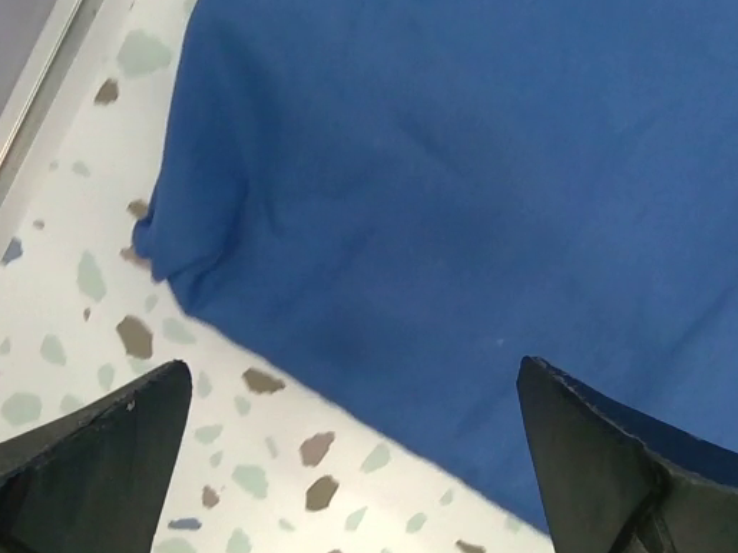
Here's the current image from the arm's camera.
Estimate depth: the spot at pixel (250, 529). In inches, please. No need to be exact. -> approx. 11 inches
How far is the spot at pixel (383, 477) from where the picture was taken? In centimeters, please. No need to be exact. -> approx. 26 centimeters
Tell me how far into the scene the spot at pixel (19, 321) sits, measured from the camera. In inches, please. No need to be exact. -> approx. 10 inches
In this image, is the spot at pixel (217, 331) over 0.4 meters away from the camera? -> no
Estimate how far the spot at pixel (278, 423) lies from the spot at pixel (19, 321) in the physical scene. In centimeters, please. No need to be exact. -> approx. 13 centimeters
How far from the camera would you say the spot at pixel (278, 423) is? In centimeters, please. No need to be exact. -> approx. 26 centimeters
